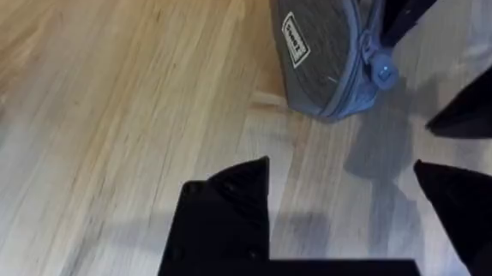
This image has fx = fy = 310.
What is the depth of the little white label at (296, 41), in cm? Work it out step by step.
Real span ≈ 3.8 cm
Opposite edges: (288, 14), (302, 61)
Apparent span = √((302 - 288)² + (61 - 14)²) = 49 px
Depth = focal length · real span / apparent span = 310 · 3.8 / 49 = 24.0 cm
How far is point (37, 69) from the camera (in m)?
0.256
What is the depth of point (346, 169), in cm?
26.3
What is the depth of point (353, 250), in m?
0.247
